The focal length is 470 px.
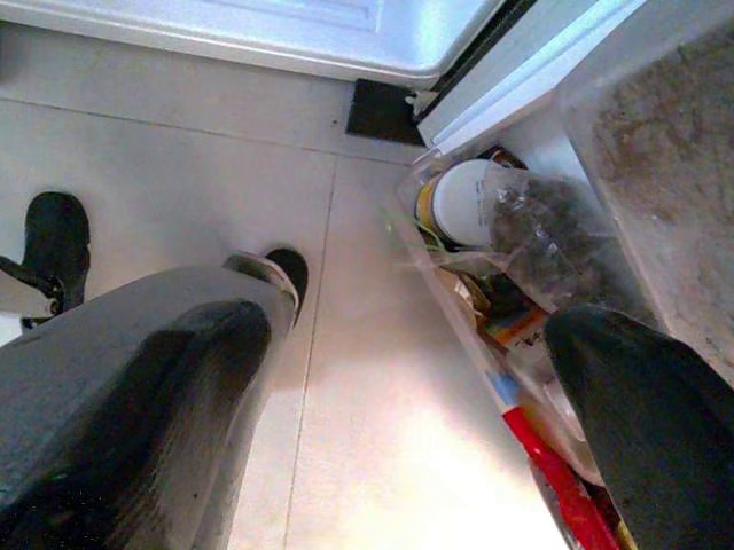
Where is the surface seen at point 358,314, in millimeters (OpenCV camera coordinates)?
(-10, 60, 632)

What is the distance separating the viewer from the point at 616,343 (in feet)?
0.262

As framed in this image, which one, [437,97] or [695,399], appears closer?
[695,399]

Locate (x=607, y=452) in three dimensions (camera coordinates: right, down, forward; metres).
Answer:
(0.043, 0.033, 0.082)

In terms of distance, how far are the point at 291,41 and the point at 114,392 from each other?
1.696 ft

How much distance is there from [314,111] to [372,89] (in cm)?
7.7

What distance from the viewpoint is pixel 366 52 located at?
51.0 centimetres

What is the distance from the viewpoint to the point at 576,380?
0.091 meters

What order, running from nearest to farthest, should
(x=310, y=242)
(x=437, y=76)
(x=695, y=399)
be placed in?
1. (x=695, y=399)
2. (x=437, y=76)
3. (x=310, y=242)

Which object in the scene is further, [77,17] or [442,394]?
[442,394]

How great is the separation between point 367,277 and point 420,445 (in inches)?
10.03

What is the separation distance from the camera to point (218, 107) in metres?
0.572

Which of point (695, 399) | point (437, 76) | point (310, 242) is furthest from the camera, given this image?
point (310, 242)

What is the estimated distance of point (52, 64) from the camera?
0.545 metres

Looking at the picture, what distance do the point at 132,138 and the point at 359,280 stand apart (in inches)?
13.25

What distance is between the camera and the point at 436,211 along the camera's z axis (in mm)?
407

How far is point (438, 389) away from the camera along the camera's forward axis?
65.3 centimetres

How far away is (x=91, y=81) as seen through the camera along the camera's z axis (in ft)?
1.814

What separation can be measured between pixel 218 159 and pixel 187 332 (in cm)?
55.2

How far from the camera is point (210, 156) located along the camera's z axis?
583 millimetres

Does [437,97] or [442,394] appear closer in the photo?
[437,97]

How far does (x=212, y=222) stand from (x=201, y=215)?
0.017 metres

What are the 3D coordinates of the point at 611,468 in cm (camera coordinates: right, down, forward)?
(4.3, 3.5, 8.1)
